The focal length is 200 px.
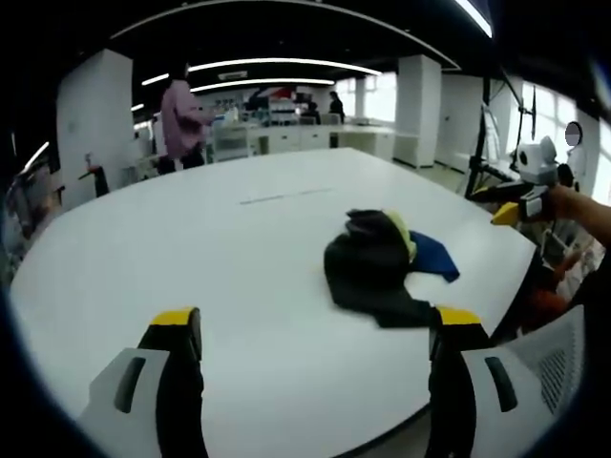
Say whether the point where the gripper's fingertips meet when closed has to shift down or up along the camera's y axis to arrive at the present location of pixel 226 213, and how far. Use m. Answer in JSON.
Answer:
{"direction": "up", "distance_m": 0.080}

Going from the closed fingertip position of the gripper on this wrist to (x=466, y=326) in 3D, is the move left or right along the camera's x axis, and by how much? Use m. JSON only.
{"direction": "right", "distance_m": 0.072}

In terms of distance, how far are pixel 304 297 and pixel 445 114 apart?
211.18 inches

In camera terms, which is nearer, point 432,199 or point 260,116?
point 432,199

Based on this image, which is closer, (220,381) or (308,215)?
(220,381)

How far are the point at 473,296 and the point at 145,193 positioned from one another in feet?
3.776

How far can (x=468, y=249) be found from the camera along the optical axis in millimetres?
356

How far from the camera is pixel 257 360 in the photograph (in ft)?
0.618

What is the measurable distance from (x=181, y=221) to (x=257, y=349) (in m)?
0.410

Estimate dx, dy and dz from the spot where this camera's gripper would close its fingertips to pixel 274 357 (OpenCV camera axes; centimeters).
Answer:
(-4.3, 10.2, 7.0)

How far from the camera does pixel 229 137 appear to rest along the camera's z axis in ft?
6.730

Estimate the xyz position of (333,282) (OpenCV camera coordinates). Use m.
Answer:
(0.027, 0.082, 0.276)

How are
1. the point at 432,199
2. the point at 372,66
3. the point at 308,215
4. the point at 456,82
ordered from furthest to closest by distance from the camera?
the point at 372,66 → the point at 456,82 → the point at 432,199 → the point at 308,215

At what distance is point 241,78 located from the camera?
4672 mm

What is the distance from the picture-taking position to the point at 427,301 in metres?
0.249

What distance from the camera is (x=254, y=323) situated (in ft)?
0.762

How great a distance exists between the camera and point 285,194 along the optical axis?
588mm

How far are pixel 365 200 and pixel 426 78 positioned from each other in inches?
171.28

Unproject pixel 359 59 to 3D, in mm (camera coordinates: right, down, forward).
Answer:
(1200, -4373, 3950)

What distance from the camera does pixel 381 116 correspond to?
4.717m

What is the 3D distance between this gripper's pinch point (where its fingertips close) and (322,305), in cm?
15.1

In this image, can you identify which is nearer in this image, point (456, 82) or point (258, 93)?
point (456, 82)

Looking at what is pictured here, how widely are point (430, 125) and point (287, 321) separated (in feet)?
15.373

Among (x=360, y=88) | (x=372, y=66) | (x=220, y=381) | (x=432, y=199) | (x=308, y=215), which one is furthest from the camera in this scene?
(x=360, y=88)

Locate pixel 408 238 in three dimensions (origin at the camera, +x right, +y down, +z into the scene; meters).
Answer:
(0.154, 0.022, 0.308)

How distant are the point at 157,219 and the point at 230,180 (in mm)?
325

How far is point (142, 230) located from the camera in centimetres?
41.5
